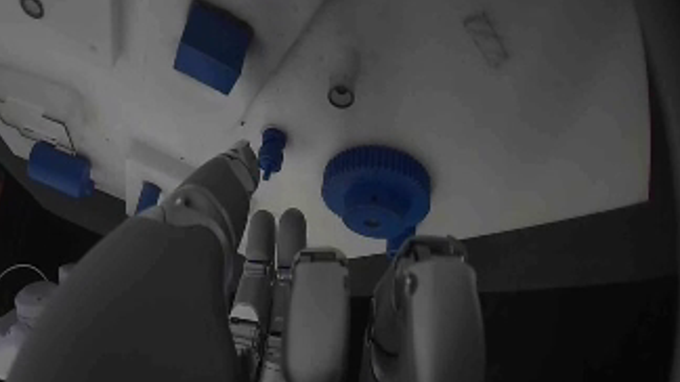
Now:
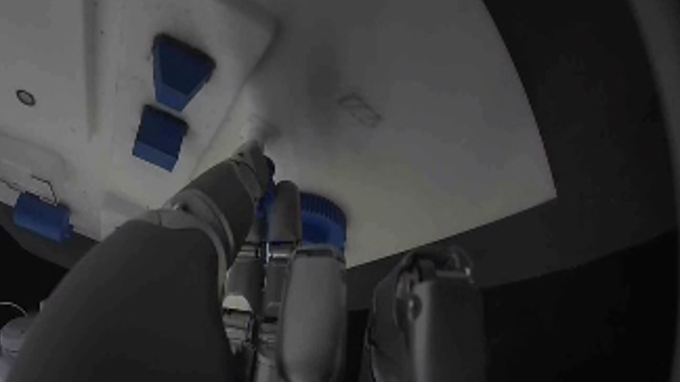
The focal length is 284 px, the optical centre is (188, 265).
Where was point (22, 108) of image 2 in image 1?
[28, 23]
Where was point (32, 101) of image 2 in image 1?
[40, 11]
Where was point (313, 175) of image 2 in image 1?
[405, 124]
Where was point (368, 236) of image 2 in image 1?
[451, 212]
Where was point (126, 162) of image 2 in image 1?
[161, 94]
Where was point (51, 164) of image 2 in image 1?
[66, 101]
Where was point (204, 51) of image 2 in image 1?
out of view
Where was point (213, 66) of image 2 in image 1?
out of view
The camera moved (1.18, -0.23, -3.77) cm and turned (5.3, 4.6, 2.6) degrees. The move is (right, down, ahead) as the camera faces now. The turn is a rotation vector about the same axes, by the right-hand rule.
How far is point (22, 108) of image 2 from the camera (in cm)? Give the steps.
Same point in image 1: (28, 23)
Lens distortion: too large to triangulate
Depth by eye ~ 13.8 cm
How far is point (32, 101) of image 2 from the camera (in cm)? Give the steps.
Same point in image 1: (40, 11)
Lens distortion: too large to triangulate
Depth by eye ~ 13.1 cm
